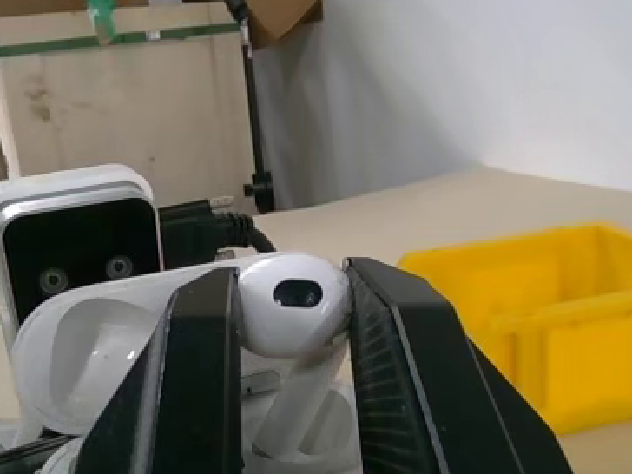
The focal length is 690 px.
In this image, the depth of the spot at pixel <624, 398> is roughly 39.1 centimetres.
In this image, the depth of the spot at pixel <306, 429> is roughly 10.5 centimetres.
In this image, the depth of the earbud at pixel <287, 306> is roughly 9.5 centimetres.
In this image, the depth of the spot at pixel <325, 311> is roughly 9.4 centimetres.
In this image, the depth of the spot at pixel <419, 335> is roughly 7.5 centimetres.
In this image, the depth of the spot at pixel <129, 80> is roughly 101.3 centimetres.
